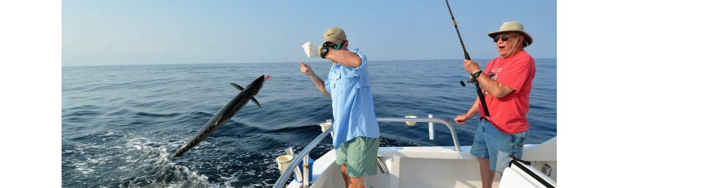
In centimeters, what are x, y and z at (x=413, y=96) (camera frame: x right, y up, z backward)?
(180, -11, -1392)

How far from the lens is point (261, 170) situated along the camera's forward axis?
239 inches

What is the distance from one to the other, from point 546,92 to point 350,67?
14606 mm

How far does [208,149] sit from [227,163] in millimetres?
1125

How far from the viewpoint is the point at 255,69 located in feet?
108

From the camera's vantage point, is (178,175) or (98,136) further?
(98,136)

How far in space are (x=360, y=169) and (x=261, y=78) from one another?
1018mm

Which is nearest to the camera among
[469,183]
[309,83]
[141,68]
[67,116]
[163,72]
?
[469,183]

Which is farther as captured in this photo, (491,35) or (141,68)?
(141,68)

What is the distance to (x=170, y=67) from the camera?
5686 cm

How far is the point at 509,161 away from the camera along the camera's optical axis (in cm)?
312

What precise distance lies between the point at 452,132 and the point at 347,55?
194 centimetres

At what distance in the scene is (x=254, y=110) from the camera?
36.7 ft

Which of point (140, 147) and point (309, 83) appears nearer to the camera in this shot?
point (140, 147)

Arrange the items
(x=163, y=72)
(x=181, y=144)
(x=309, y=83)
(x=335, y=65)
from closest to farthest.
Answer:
(x=335, y=65) < (x=181, y=144) < (x=309, y=83) < (x=163, y=72)

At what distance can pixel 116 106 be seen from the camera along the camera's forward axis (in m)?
12.5

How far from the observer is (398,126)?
921 centimetres

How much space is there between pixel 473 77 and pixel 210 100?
33.5 feet

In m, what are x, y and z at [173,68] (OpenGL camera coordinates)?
(-25.33, 3.56, -50.88)

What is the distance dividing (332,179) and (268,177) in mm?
2573

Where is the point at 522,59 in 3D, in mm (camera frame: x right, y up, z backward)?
(1093, 228, -2877)

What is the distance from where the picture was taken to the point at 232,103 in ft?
8.13

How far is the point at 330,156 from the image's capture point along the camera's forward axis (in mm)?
3489
